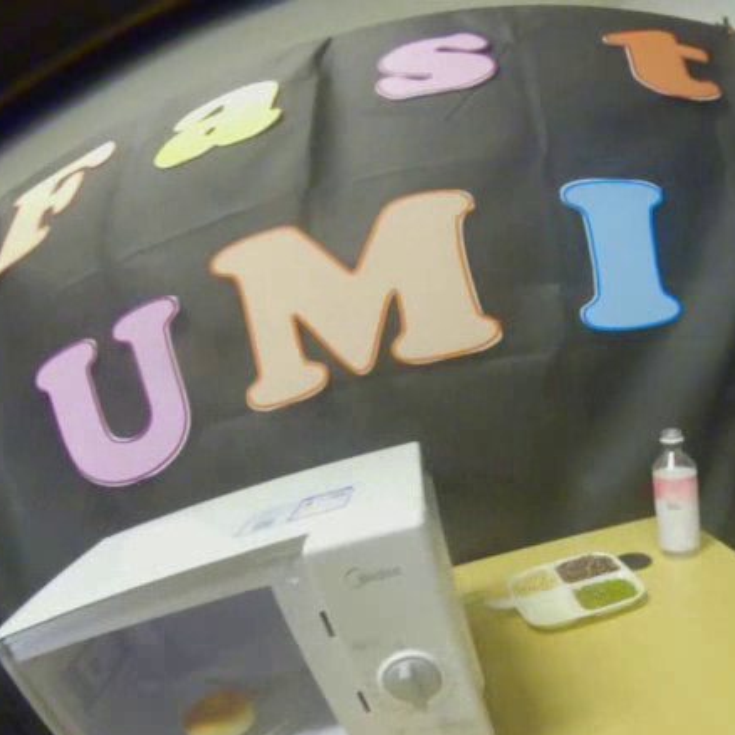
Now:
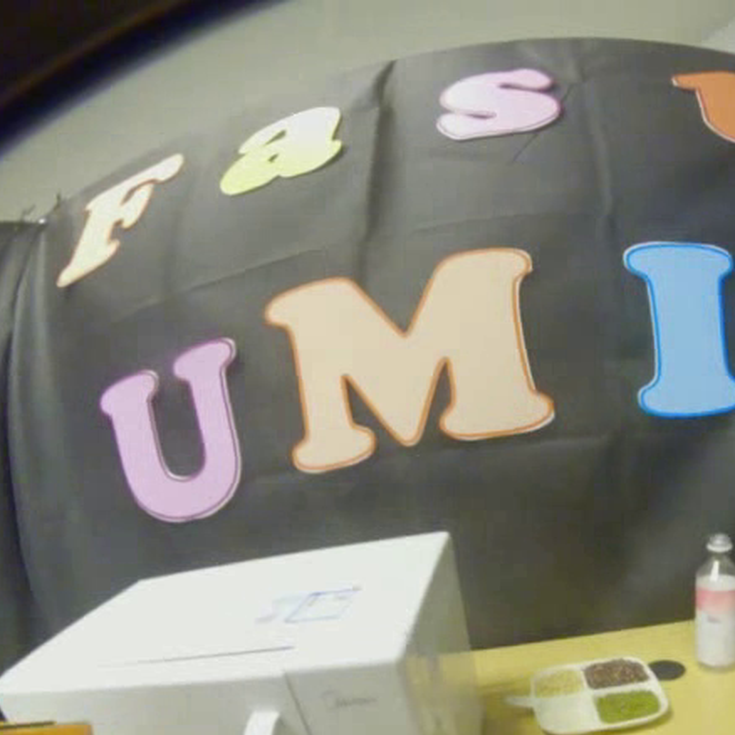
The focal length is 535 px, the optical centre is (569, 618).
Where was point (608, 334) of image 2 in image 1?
[548, 262]
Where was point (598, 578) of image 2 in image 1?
[555, 486]
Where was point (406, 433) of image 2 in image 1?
[359, 363]
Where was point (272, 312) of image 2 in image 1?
[218, 264]
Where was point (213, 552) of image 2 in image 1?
[172, 506]
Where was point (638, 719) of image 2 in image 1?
[618, 603]
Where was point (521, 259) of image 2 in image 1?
[463, 198]
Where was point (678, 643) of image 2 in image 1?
[641, 537]
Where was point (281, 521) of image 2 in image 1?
[239, 462]
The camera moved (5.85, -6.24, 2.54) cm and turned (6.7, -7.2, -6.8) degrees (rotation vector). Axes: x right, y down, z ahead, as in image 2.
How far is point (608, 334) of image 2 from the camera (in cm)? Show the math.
Match in image 1: (548, 262)
Lens distortion: too large to triangulate
Depth by eye ≈ 62.8 cm
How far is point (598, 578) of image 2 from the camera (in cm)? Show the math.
Match in image 1: (555, 486)
Lens distortion: too large to triangulate
Depth by eye ≈ 78.3 cm
